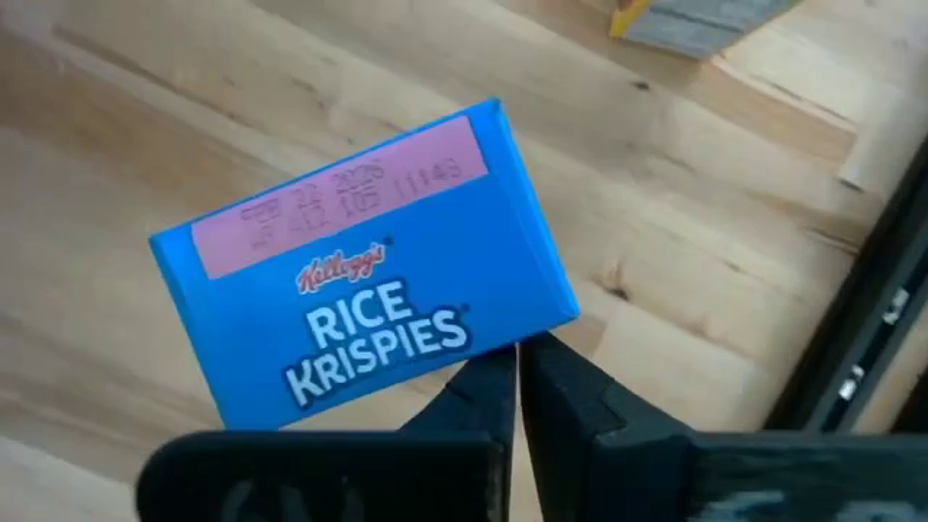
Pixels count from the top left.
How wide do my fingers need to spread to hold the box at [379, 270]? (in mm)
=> 42
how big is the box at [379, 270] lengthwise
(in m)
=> 0.069
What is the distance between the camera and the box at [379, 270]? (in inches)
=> 3.4
